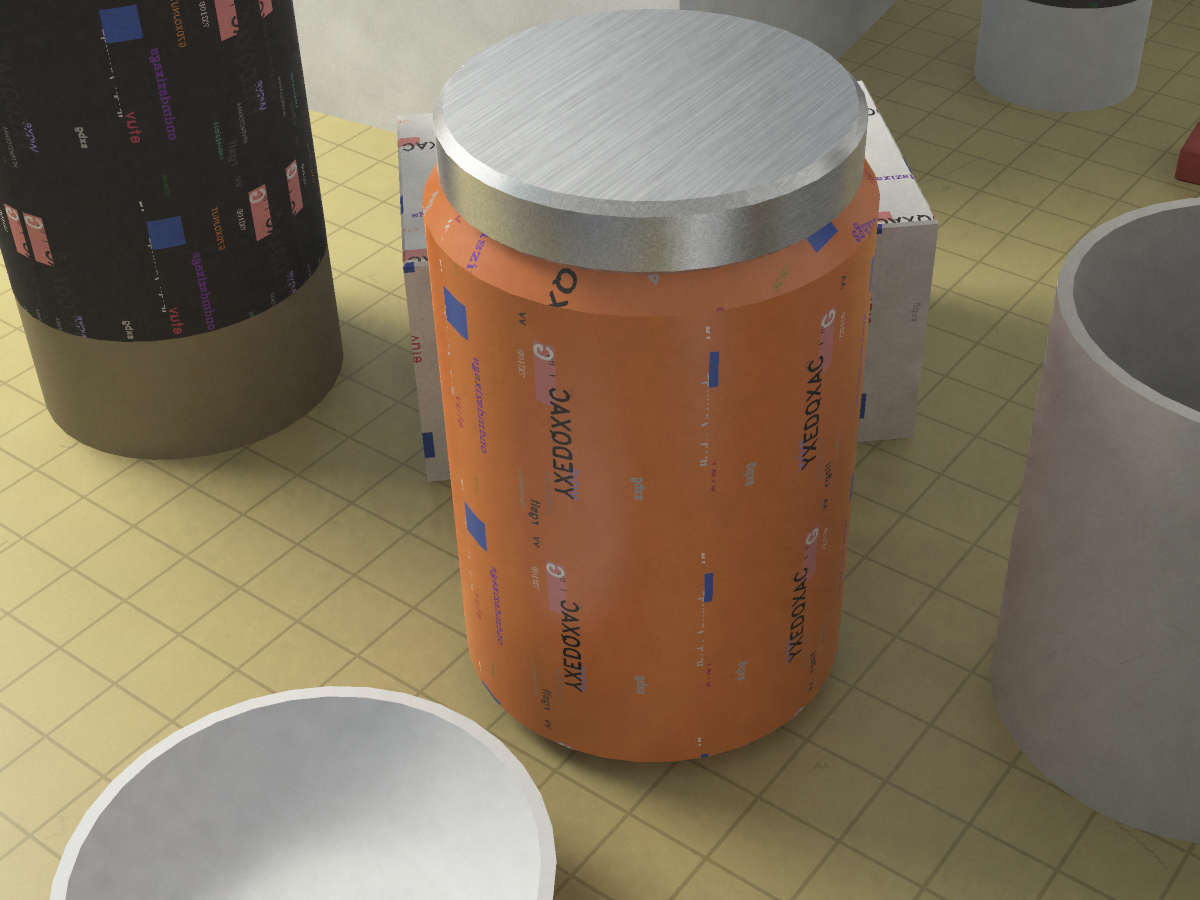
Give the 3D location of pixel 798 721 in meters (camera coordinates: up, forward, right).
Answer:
(-0.062, 0.384, 0.046)

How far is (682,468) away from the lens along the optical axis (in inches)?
12.42

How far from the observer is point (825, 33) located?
0.628 m

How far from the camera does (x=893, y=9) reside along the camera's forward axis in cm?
68.3

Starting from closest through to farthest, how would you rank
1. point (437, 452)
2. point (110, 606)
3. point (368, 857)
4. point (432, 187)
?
point (432, 187)
point (368, 857)
point (110, 606)
point (437, 452)

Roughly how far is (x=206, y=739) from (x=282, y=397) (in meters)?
0.138

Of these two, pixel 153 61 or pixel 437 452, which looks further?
pixel 437 452

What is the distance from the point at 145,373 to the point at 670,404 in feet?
0.637

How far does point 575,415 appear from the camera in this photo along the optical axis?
311 millimetres

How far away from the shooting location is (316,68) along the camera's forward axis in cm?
61.2

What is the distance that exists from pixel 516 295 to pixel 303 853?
13.4 cm

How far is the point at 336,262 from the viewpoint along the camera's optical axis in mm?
542

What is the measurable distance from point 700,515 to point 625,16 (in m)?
0.105

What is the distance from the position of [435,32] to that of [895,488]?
9.50 inches

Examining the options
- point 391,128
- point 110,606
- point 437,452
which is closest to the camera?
point 110,606

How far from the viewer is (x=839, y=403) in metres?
0.329

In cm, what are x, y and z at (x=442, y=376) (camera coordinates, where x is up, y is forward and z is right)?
(1.5, 34.2, -3.2)

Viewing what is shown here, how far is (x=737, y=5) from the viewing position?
549 mm

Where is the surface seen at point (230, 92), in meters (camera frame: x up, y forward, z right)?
(0.088, 0.410, -0.091)

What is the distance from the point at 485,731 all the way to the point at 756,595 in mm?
63

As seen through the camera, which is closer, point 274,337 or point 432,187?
point 432,187

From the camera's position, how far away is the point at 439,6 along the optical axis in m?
0.567

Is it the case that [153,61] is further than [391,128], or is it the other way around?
[391,128]
